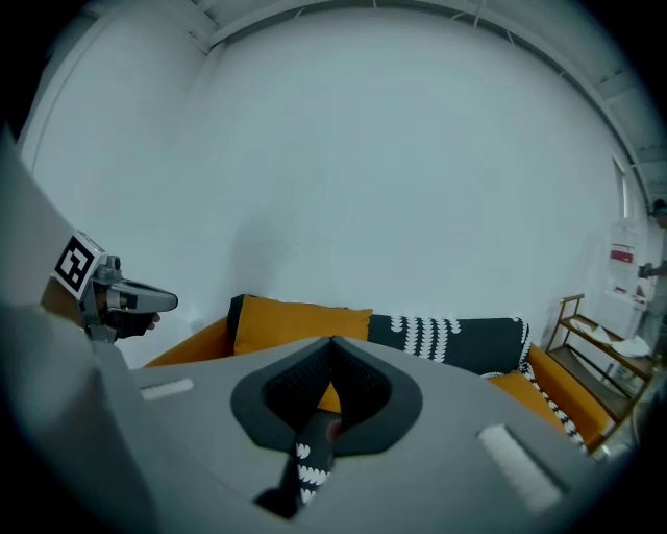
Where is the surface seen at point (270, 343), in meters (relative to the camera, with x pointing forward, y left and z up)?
(0.492, 0.220, -0.288)

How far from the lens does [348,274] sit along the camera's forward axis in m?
0.634

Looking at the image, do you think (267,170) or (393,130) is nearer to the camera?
(393,130)

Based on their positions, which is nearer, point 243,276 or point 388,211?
point 388,211

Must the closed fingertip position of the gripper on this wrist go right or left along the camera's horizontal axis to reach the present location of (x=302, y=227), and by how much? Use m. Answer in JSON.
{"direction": "left", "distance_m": 0.121}

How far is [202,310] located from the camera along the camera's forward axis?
0.865 metres

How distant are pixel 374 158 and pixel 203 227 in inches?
37.57

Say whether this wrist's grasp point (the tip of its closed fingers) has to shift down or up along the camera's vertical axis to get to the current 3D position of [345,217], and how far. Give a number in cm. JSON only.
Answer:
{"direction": "up", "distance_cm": 22.3}

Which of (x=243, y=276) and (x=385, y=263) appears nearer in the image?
(x=385, y=263)

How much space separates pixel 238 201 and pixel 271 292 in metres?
0.475

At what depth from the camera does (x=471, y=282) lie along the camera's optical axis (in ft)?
1.759

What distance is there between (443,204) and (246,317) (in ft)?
2.865

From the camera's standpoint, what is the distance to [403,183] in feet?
1.747

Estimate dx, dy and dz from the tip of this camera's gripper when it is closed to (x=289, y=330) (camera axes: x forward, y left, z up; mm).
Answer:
(403, 147, -186)

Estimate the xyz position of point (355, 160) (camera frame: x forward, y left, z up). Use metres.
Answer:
(0.550, -0.087, 0.393)

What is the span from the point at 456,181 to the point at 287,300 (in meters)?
0.888

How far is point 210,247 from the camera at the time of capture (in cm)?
76.1

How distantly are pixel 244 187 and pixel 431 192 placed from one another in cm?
82.0

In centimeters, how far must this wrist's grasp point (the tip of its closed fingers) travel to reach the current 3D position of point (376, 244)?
53.0

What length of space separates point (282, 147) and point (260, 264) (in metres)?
0.545

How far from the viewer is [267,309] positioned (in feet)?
1.867

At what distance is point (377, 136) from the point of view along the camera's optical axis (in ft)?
1.686

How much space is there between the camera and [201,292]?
2.748ft

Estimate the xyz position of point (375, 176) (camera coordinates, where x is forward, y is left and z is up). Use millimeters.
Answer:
(549, -160, 322)

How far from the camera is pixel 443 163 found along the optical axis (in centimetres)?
48.4
